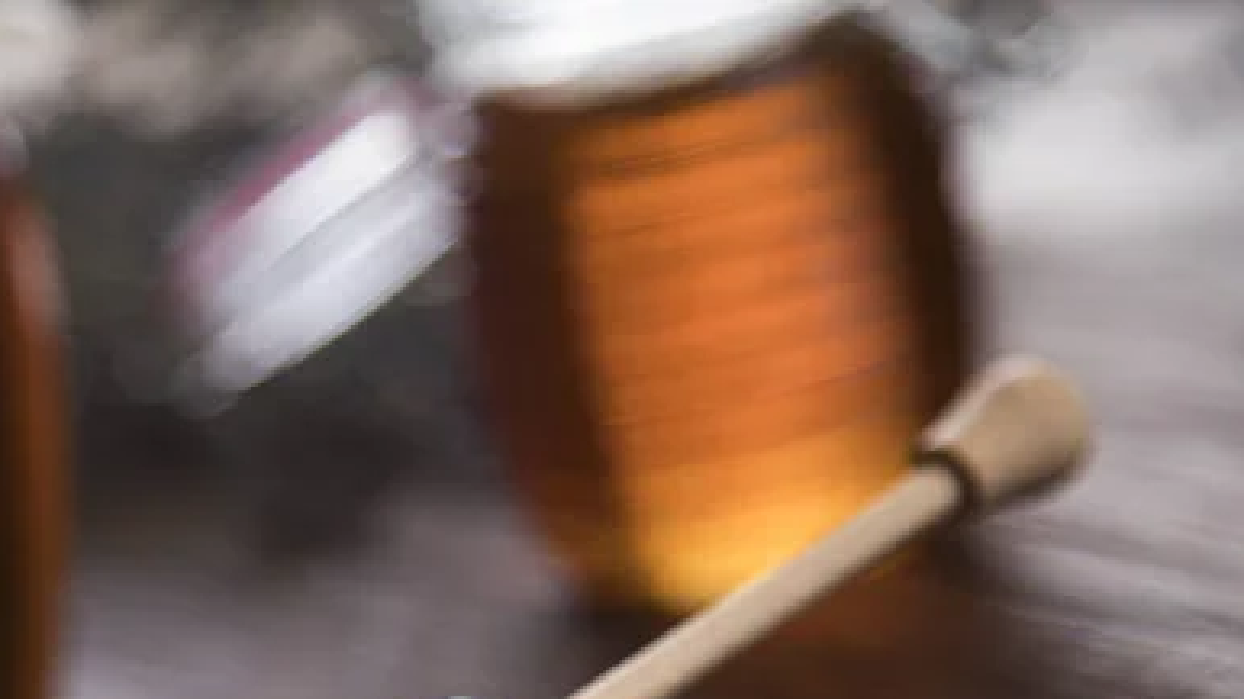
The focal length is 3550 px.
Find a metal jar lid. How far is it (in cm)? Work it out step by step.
Location: (314, 236)
Edges: (175, 375), (449, 104)
Span in pixels = √((449 − 175)² + (375 − 104)²) = 385 px
True span ≈ 8.4 cm
Distance from the camera = focal length × true span / span in pixels = 3550 × 8.4 / 385 = 77.5 cm
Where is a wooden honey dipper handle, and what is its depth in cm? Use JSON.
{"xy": [939, 488], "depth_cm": 52.0}
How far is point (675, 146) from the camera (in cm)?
64.1
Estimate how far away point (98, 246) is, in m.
0.94
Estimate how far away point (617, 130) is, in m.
0.65
